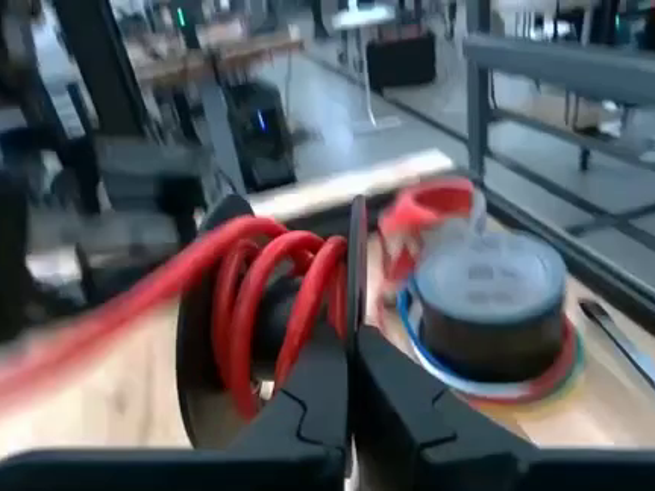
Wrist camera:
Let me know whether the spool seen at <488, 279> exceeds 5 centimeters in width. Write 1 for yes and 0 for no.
1
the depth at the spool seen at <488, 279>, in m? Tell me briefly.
Seen from the camera, the spool seen at <488, 279> lies at a depth of 0.372 meters.
